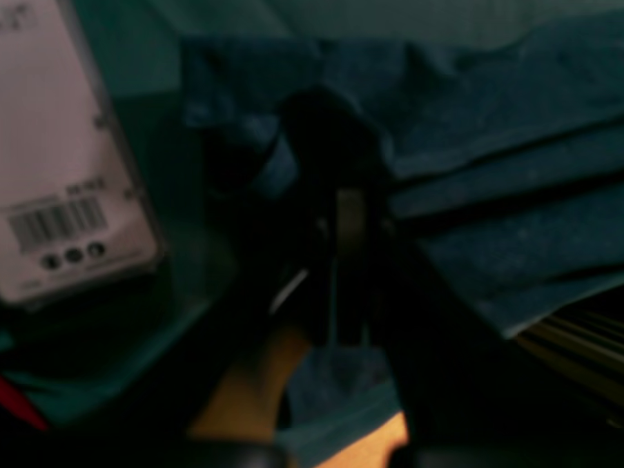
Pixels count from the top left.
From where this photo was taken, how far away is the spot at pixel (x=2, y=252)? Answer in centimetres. Its depth is about 12 cm.
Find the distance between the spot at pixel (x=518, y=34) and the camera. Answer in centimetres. Close to 17 cm.
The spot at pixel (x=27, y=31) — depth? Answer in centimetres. Roughly 12 cm.
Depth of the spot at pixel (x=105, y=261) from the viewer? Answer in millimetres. 132 mm.
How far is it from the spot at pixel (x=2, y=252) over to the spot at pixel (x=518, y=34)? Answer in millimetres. 224 mm
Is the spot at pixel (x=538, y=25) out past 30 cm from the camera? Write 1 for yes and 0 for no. 0
